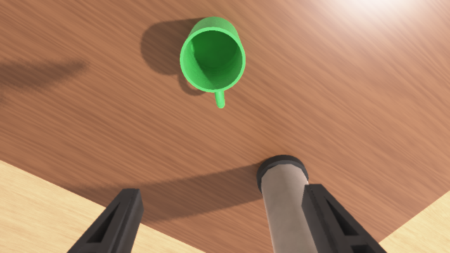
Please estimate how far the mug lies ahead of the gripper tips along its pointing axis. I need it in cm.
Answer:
31.3
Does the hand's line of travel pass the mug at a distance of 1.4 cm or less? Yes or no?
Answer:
no
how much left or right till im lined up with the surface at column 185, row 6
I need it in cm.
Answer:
left: 4.5
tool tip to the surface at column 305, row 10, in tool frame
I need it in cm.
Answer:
right: 11.7 / up: 3.4 / forward: 31.8
